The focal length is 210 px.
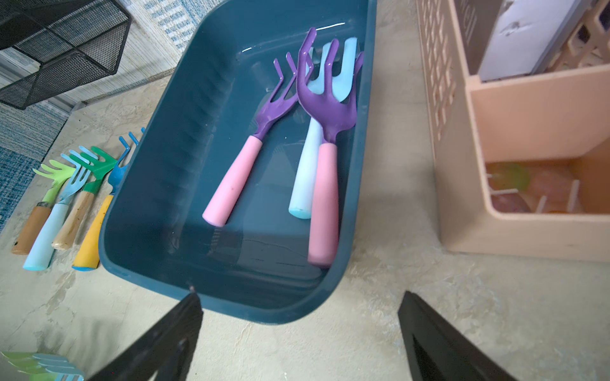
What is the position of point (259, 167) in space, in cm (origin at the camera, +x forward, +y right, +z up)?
(26.2, -5.2, 2.5)

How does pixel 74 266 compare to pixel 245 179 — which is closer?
pixel 245 179

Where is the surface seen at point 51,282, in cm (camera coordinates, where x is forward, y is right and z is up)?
(33.6, -39.3, -13.7)

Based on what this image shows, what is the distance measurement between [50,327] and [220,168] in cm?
31.9

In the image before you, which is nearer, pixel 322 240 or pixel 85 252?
pixel 322 240

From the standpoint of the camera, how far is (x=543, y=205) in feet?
0.476

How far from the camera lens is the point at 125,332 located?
24.8 cm

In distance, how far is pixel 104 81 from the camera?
0.534m

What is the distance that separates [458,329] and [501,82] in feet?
0.482

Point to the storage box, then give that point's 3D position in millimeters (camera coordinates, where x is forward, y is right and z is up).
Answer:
[159, 184], at (250, -167, 5)

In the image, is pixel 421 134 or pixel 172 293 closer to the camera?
pixel 172 293

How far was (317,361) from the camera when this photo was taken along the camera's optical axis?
171 mm

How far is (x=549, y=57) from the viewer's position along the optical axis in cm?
16.5

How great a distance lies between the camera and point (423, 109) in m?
0.222

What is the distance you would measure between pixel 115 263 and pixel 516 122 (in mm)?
314

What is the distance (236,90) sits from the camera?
33.1cm

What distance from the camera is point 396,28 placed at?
0.280 metres

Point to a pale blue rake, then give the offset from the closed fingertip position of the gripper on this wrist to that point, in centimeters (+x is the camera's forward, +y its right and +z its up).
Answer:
[307,171], offset (11.7, 0.5, 6.7)

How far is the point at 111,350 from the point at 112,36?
1.592 ft
